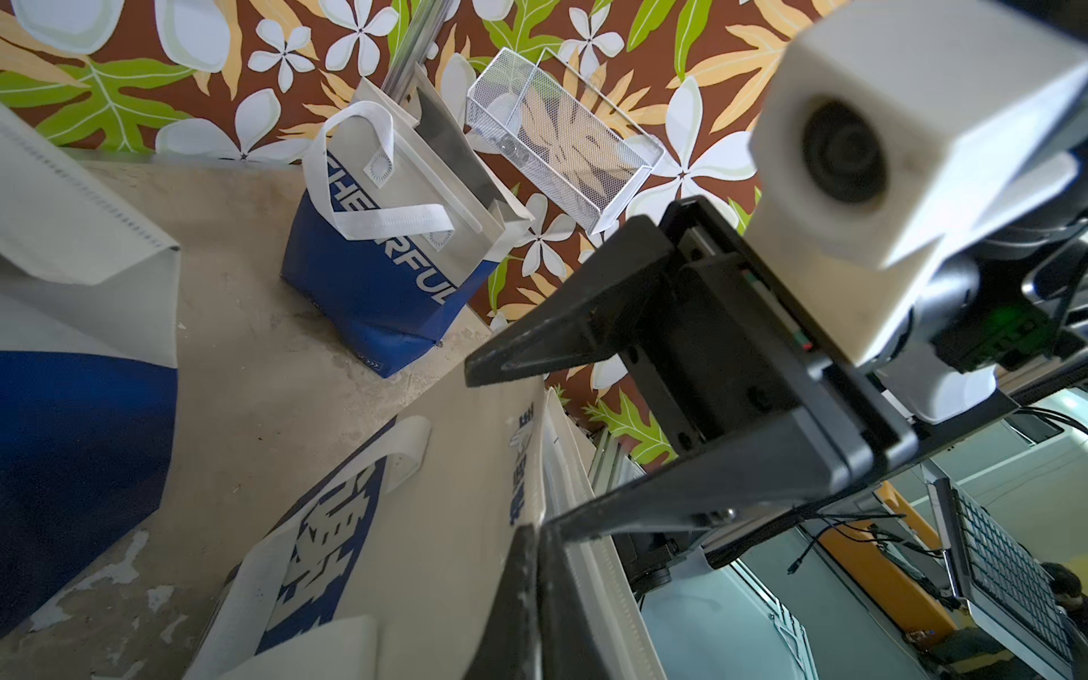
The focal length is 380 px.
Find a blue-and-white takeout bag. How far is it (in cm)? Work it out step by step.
Pixel: (428, 258)
Opposite edges: (320, 309), (440, 158)
Apparent span = √((440 - 320)² + (309 - 158)²) = 193 px
Physical span ≈ 22.4 cm
Distance = focal length · physical span / apparent span = 380 · 22.4 / 193 = 44.1 cm
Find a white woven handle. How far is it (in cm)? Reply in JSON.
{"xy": [360, 225], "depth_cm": 36.1}
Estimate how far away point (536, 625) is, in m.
0.067
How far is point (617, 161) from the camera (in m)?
0.639
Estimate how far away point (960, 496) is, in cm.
53.3
